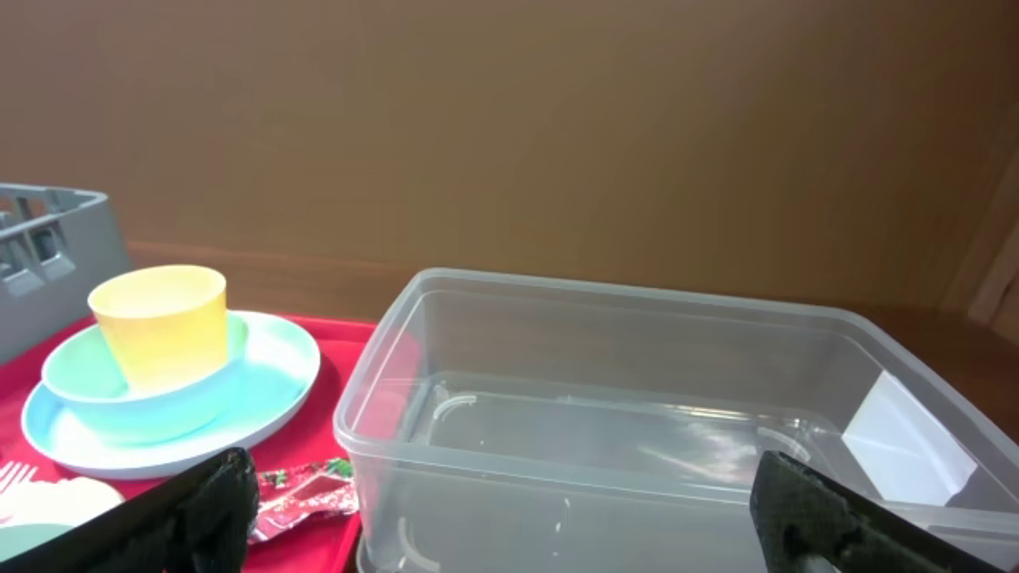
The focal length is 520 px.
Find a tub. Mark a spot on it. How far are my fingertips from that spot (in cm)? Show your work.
Where the fingertips would meet: pixel (503, 474), depth ≈ 9.5 cm
Tub: pixel (637, 311), depth ≈ 35.8 cm
Ahead = object depth - fingertip depth = 35.8 - 9.5 = 26.3 cm
Right of the fingertips ≈ 9.2 cm
Down from the fingertips ≈ -1.6 cm
Distance = sqrt(ahead^2 + right^2 + down^2) = sqrt(26.3^2 + 9.2^2 + (-1.6)^2) = 27.9 cm
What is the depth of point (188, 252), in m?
0.622
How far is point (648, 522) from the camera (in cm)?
22.0
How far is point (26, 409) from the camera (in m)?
0.326
